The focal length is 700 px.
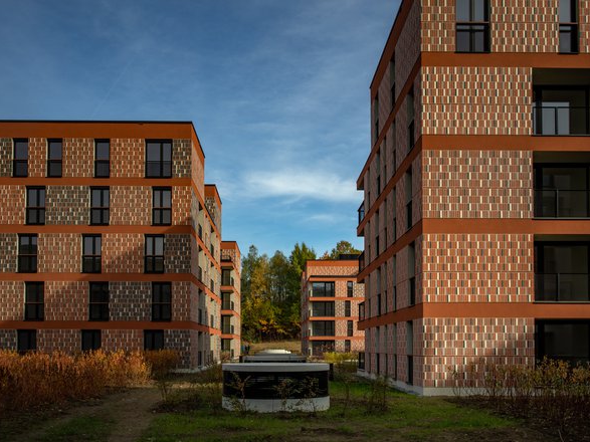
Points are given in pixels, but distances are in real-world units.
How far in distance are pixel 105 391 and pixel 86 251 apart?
15986 millimetres

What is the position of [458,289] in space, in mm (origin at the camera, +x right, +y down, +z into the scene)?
(5667, 2383, 24451)

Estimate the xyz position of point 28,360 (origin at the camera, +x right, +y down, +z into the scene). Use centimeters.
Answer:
(-952, 498, 2495)

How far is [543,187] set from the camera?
90.3 feet

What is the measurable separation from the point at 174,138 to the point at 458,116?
20040 mm

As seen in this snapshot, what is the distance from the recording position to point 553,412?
56.5 feet

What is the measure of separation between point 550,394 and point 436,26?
13.4 meters

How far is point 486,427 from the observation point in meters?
15.8

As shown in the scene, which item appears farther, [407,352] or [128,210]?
[128,210]

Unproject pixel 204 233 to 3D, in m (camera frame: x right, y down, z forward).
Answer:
(-6.61, 0.92, 51.25)

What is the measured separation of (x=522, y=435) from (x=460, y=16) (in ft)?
53.2

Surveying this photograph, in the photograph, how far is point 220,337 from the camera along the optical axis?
67.0 metres

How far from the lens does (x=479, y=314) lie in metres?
24.3

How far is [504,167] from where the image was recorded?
2492 cm

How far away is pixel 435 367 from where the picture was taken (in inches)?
944

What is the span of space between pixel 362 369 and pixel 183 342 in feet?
36.9

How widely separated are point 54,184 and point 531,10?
88.3 ft

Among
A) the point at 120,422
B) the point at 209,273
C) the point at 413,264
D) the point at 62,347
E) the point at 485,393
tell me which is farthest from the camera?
the point at 209,273

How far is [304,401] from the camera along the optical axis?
18.2 meters

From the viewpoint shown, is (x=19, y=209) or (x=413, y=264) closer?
(x=413, y=264)

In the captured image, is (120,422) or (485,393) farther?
(485,393)

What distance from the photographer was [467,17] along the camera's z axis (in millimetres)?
25652

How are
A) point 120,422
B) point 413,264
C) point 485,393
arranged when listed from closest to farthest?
point 120,422 → point 485,393 → point 413,264
